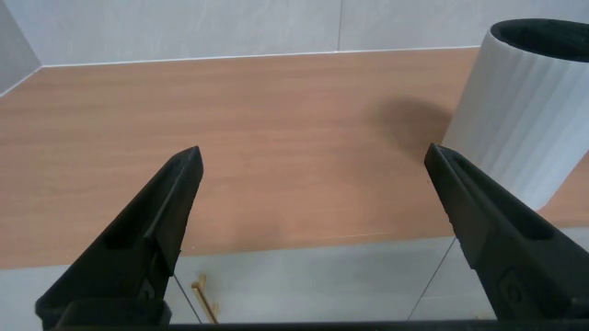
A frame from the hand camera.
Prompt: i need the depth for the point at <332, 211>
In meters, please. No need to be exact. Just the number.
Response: 0.34

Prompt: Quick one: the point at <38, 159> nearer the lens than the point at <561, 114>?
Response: No.

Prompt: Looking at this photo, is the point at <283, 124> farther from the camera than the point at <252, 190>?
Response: Yes.

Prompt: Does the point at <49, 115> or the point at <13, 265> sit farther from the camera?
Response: point at <49, 115>

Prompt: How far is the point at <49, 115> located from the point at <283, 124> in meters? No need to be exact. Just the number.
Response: 0.38

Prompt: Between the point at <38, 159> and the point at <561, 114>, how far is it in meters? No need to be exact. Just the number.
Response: 0.62

